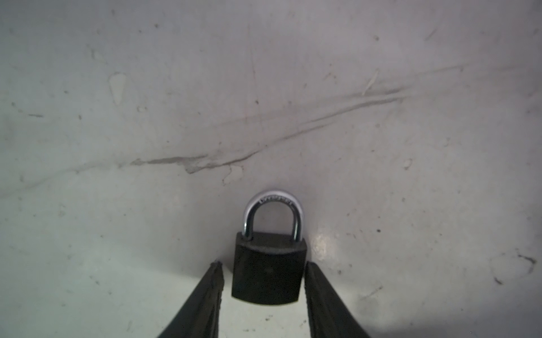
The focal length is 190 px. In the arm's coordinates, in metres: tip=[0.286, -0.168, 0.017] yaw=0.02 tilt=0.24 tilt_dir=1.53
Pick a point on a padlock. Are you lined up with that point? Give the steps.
Padlock: at (269, 272)
Spot straight below the gripper: (264, 276)
Offset right in the picture ~ 0.002 m
Offset up in the picture ~ 0.008 m
Picture right, in the arm's axes = (cos(yaw), sin(yaw)) = (cos(0.02), sin(0.02)) = (1.000, 0.020)
Picture up, in the arm's axes = (-sin(yaw), cos(yaw)) = (-0.020, 1.000)
Move = offset right * picture right + offset up * picture up = 0.002 * (1.000, 0.020) + 0.008 * (-0.020, 1.000) = (0.002, 0.008) m
Target = tip + move = (0.286, -0.168) + (0.002, 0.008) = (0.288, -0.160) m
Length of the move = sqrt(0.002**2 + 0.008**2) = 0.008 m
Lined up (within 0.02 m)? 0.008 < 0.02, so yes
